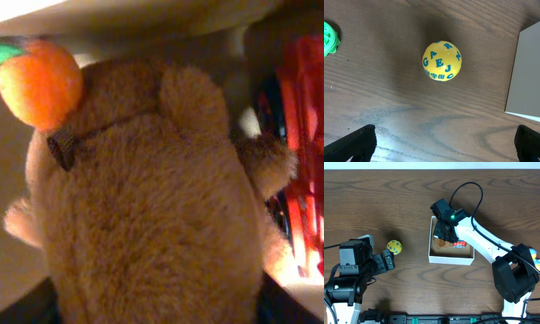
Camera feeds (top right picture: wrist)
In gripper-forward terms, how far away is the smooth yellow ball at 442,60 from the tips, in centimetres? 13.6
